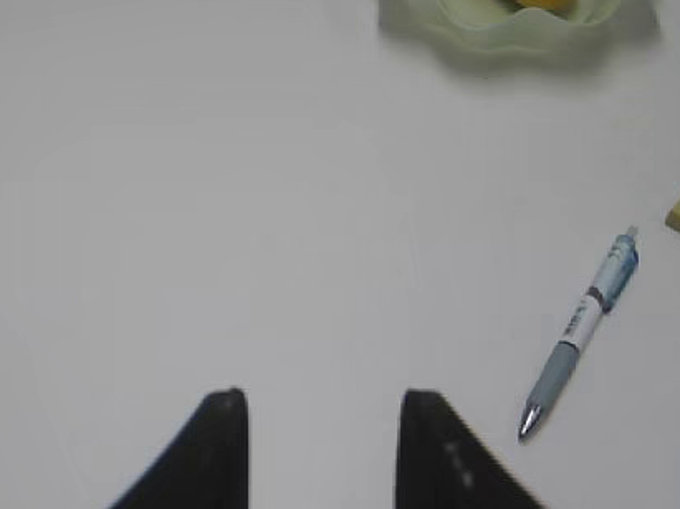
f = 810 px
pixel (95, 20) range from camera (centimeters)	59
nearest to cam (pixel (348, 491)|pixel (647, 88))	pixel (348, 491)
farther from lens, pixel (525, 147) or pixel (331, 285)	pixel (525, 147)
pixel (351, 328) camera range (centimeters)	42
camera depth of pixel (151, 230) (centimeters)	46
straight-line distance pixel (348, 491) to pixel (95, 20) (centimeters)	40
